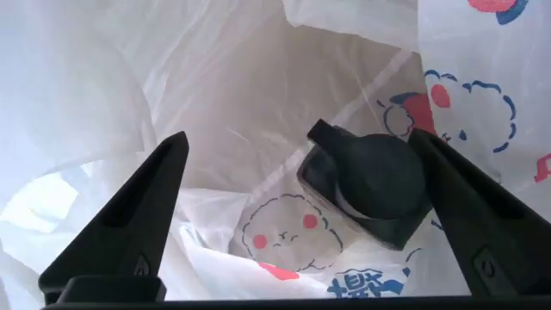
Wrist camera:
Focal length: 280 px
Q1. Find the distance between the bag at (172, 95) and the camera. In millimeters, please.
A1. 224 mm.

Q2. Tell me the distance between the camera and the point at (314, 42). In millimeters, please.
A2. 218 mm.

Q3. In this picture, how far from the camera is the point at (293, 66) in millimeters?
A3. 225 mm.

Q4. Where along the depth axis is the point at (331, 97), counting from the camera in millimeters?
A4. 224 mm.

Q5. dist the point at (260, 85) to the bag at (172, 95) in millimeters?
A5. 70 mm.

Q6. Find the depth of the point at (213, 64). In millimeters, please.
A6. 223 mm.

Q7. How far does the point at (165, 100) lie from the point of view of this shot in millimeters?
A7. 223 mm.

